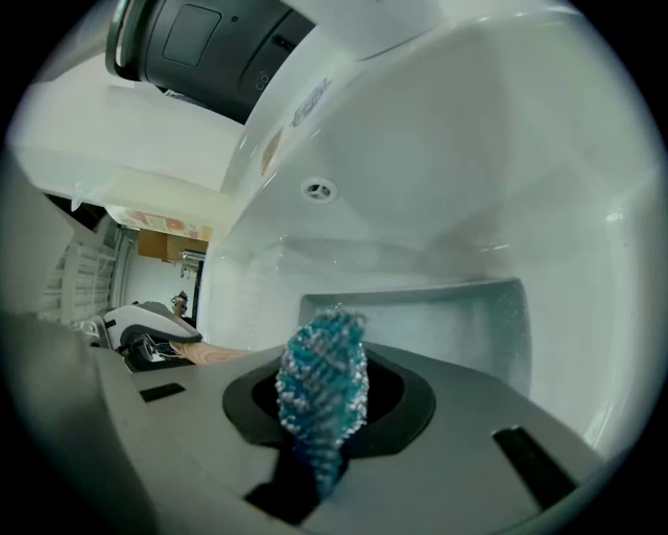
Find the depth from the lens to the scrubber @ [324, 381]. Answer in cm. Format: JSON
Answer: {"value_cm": 6.0}
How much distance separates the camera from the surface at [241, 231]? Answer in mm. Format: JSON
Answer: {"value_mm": 188}
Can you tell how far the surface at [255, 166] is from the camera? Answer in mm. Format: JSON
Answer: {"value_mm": 154}
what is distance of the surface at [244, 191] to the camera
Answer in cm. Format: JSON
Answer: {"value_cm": 16.6}
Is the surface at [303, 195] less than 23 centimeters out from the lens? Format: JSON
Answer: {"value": true}
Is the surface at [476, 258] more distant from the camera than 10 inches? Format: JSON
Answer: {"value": false}
